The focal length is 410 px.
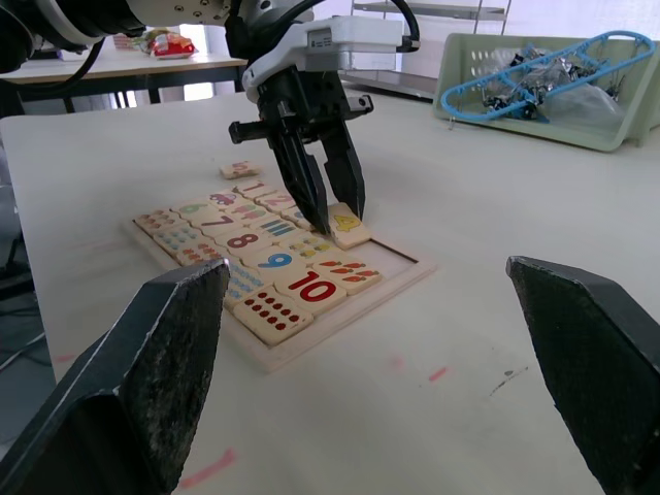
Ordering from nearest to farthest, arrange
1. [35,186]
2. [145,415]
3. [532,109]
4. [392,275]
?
[145,415]
[392,275]
[35,186]
[532,109]

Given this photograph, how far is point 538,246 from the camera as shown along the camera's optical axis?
10.65 inches

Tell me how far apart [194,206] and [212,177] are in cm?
8.0

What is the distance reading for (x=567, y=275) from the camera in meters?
0.080

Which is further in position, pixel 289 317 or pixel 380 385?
pixel 289 317

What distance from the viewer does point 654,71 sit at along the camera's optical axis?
0.404 metres

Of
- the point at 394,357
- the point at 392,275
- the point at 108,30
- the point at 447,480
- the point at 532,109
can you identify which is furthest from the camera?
the point at 532,109

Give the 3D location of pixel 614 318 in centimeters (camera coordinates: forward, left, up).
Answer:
(6.7, -4.8, -1.2)

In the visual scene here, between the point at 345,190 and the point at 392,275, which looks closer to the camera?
the point at 392,275

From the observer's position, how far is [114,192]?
0.366 m

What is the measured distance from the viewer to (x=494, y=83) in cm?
56.2

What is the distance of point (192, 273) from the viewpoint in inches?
3.29

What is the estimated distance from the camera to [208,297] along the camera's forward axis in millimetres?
89

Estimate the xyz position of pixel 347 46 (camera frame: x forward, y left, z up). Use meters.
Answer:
(0.210, -0.010, 0.104)

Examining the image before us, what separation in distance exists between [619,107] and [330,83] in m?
0.426

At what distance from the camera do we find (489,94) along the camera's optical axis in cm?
55.9

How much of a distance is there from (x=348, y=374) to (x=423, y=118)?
50.0 cm

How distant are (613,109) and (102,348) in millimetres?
606

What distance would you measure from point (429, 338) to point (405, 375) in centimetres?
2.8

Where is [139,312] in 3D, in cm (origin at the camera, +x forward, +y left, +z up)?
(6.8, 3.2, -1.2)

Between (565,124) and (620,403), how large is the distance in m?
0.556

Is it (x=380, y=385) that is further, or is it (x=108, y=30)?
(x=108, y=30)

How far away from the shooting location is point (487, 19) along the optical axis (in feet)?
2.236
